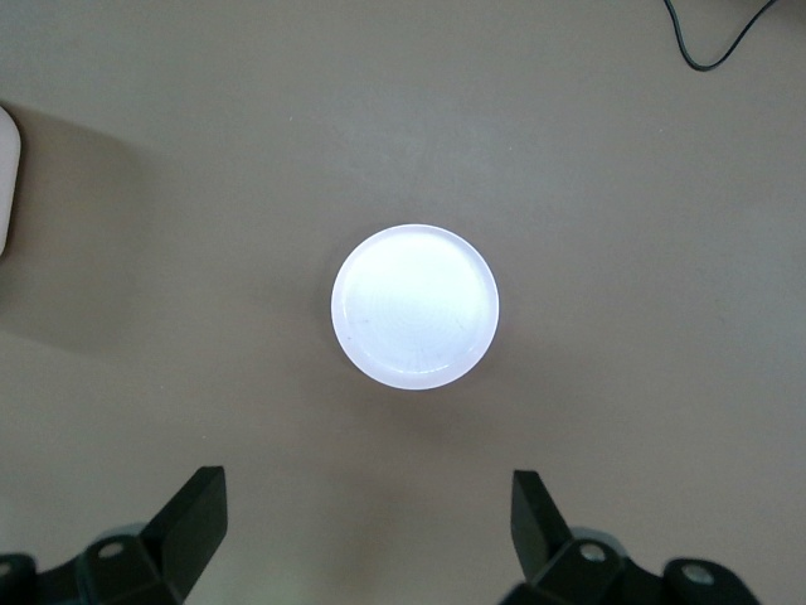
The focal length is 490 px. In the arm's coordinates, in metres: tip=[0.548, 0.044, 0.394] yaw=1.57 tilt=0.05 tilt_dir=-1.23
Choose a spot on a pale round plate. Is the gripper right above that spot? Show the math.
Pale round plate: pixel (413, 306)
Going straight down, the gripper lands at: (409, 310)
Offset right in the picture: about 0.004 m
Offset up in the picture: about 0.004 m
Picture right, in the arm's axes = (cos(yaw), sin(yaw)) = (cos(1.57), sin(1.57)) = (0.001, 1.000)
Picture up, in the arm's axes = (-sin(yaw), cos(yaw)) = (-1.000, 0.001)
Move = offset right * picture right + offset up * picture up = 0.004 * (0.001, 1.000) + 0.004 * (-1.000, 0.001) = (-0.004, 0.004) m
New position = tip + move = (0.548, 0.044) + (-0.004, 0.004) = (0.544, 0.048) m
Length of the move = sqrt((-0.004)^2 + 0.004^2) = 0.006 m
Lined up (within 0.02 m)? 0.006 < 0.02, so yes
